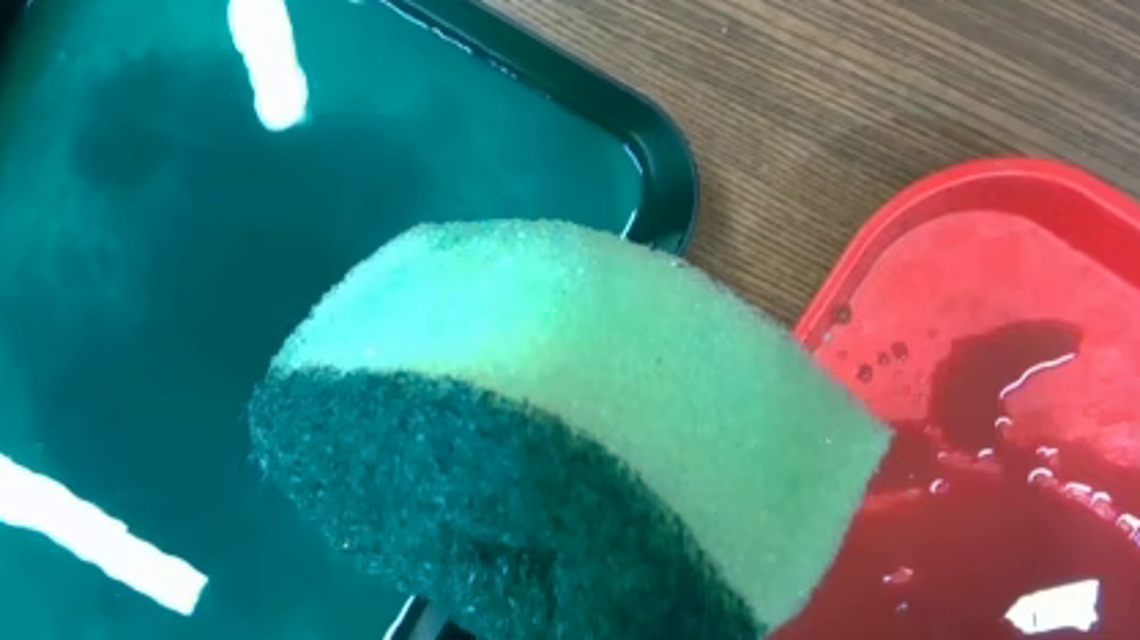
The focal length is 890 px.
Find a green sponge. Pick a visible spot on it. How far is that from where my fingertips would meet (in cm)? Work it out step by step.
Where the fingertips would meet: pixel (551, 617), depth ~ 9.5 cm
Green sponge: pixel (553, 433), depth ~ 6.3 cm
Ahead = object depth - fingertip depth = 6.3 - 9.5 = -3.2 cm
Right of the fingertips ~ 0.0 cm
Down from the fingertips ~ -2.5 cm
Distance = sqrt(ahead**2 + right**2 + down**2) = sqrt((-3.2)**2 + 0.0**2 + (-2.5)**2) = 4.1 cm
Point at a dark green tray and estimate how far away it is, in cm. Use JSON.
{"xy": [165, 94], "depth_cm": 23.6}
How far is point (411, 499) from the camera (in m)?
0.072
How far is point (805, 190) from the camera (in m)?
0.244
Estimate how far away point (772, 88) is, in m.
0.240
